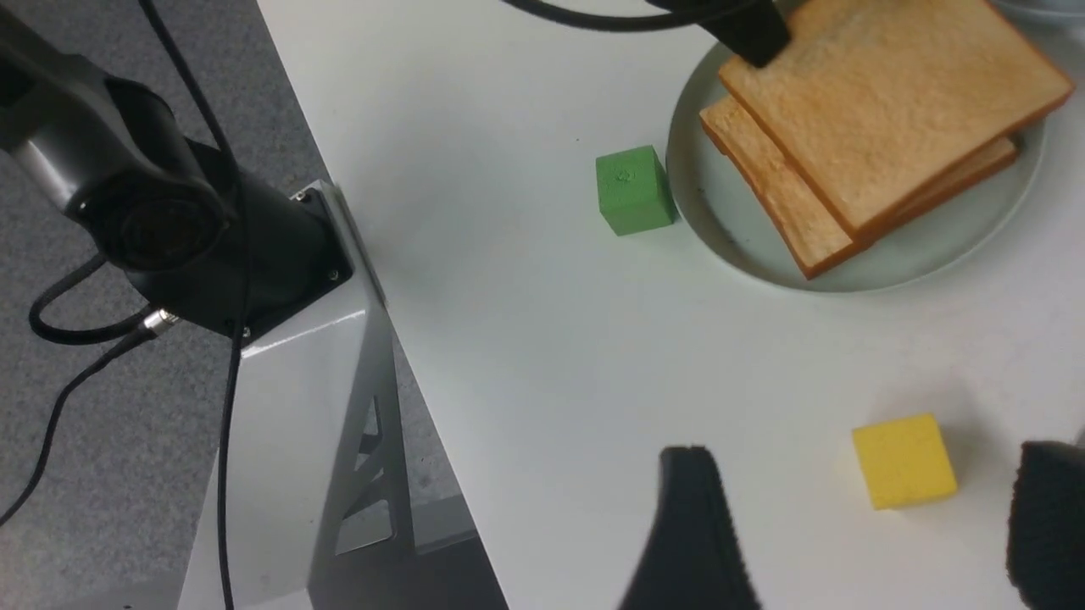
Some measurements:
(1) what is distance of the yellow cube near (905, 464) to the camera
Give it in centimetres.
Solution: Its depth is about 33.3 cm.
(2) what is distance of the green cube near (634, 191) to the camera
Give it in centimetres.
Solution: Its depth is about 42.2 cm.
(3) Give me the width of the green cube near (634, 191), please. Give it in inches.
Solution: About 1.5 in.
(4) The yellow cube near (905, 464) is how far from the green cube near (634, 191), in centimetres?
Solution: About 19.3 cm apart.
